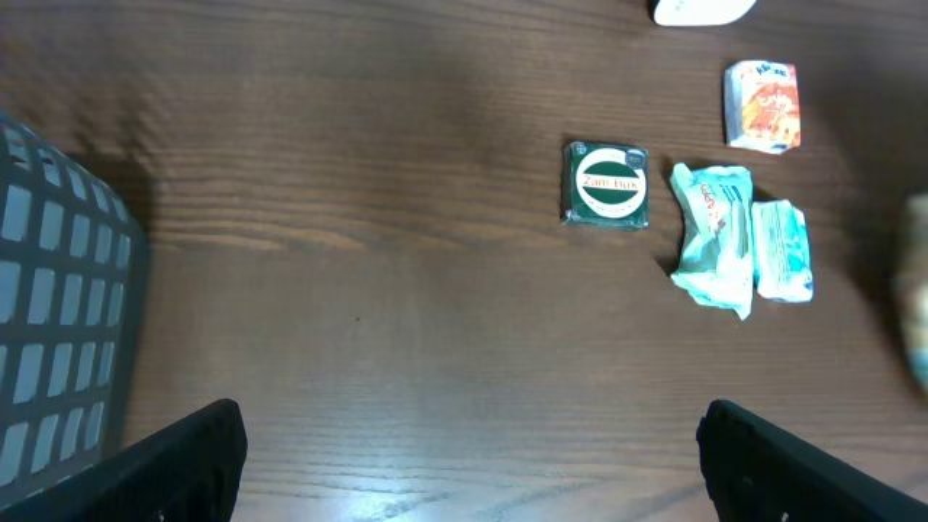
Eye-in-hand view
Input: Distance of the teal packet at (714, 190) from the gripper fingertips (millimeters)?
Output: 348
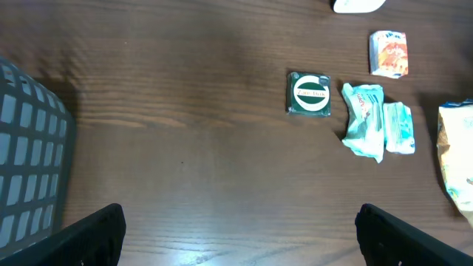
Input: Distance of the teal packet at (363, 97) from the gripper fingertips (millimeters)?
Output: 348
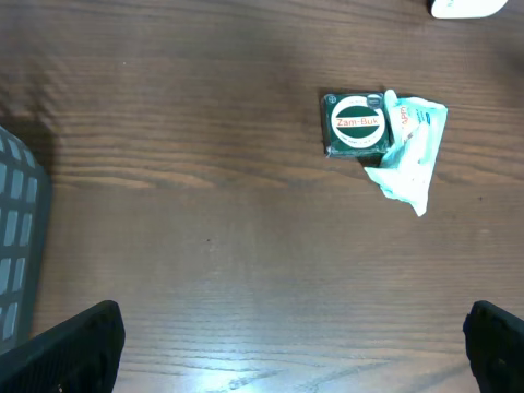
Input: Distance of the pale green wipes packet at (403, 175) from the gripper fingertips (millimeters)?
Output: 280
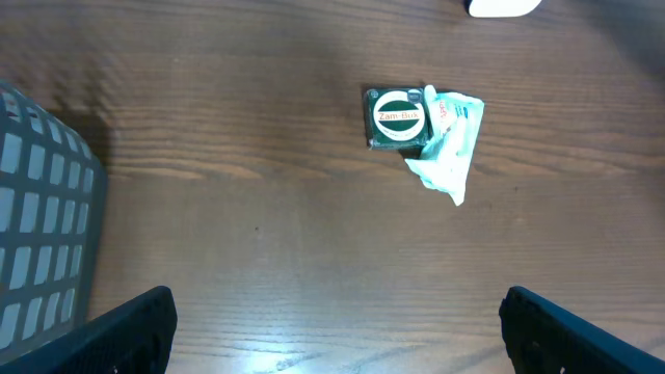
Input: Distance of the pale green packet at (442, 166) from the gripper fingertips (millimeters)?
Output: 280
